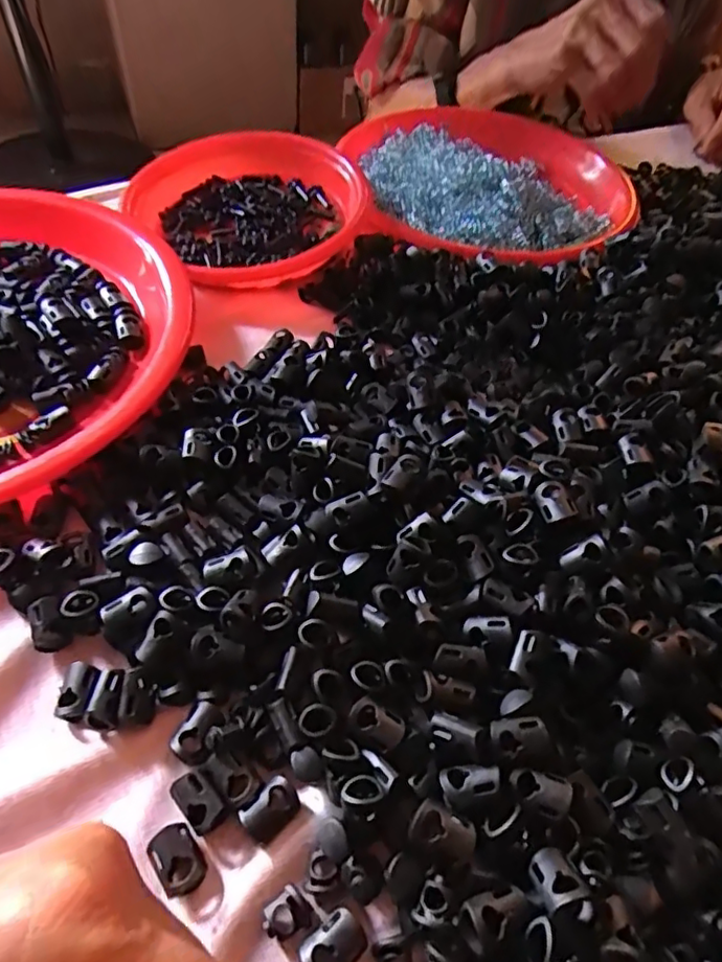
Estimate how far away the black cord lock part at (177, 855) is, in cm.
19.6
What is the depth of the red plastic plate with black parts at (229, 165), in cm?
42.0
